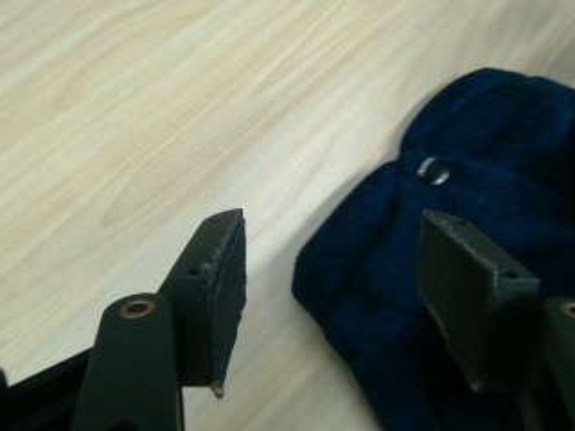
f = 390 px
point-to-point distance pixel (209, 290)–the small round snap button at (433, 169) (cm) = 13
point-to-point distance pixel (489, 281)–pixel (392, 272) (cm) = 8
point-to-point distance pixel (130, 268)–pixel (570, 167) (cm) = 20
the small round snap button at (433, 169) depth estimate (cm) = 17
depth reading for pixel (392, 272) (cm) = 15
